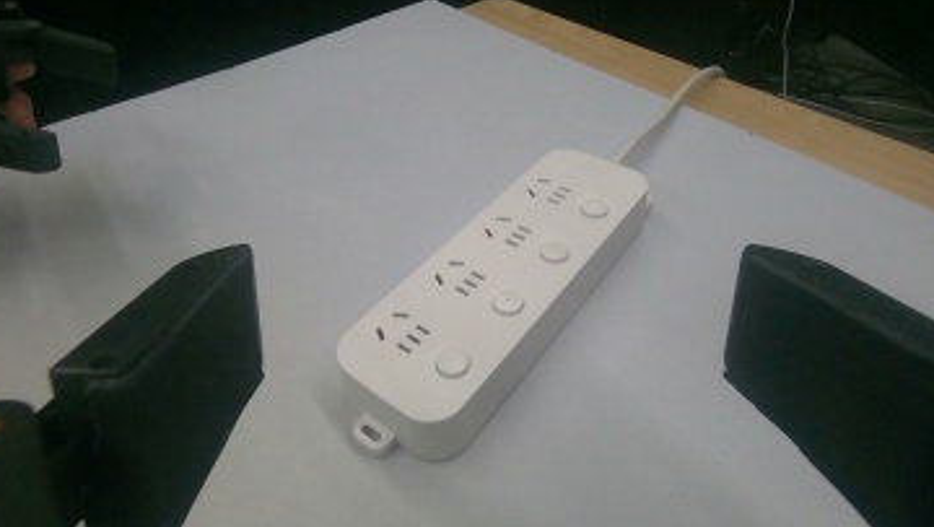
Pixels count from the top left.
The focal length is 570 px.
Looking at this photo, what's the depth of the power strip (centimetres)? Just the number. 24.4
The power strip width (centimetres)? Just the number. 7.0
